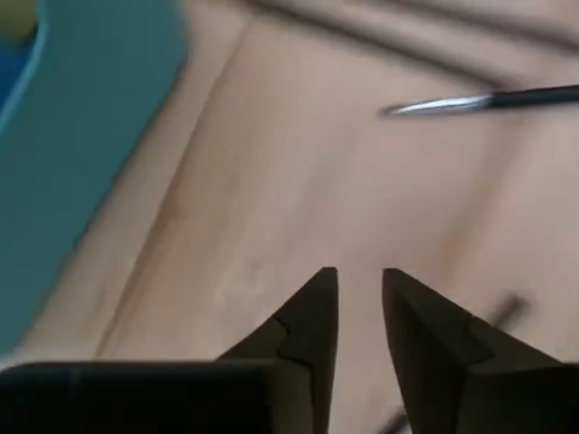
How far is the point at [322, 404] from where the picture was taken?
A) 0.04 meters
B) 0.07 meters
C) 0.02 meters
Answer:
B)
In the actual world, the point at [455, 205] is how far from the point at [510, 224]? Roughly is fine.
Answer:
0.02 meters
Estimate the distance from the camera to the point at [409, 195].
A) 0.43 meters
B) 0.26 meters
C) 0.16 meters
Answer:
C)
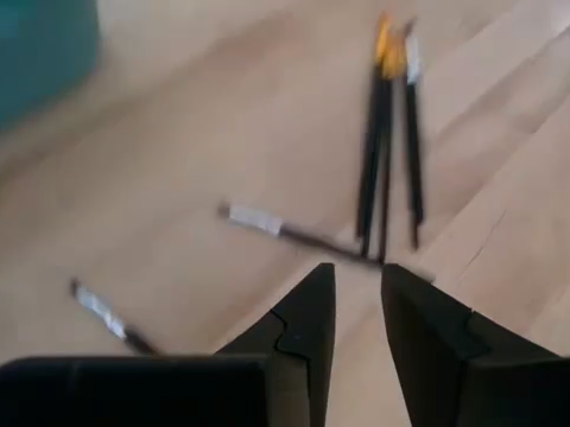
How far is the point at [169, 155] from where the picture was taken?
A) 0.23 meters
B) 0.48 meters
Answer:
A)
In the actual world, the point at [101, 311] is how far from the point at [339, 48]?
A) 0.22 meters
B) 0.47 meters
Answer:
A)
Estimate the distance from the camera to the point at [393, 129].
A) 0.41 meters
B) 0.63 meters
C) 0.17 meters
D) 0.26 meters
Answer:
D)
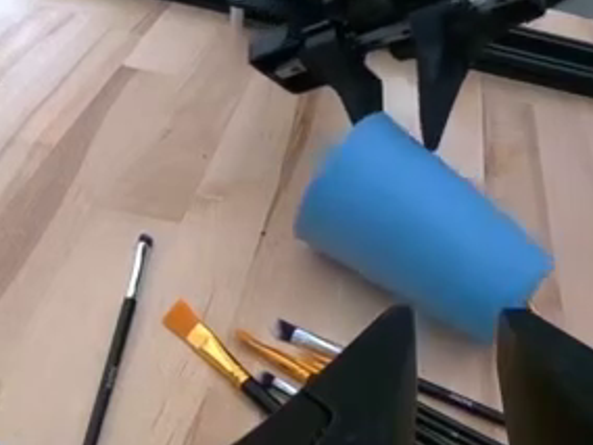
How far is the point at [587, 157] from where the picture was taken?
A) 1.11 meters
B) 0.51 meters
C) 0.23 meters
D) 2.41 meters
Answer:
B)
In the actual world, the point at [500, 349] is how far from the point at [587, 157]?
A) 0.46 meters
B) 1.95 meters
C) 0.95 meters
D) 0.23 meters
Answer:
A)
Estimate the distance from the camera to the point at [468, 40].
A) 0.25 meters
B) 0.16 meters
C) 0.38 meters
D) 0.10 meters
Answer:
C)
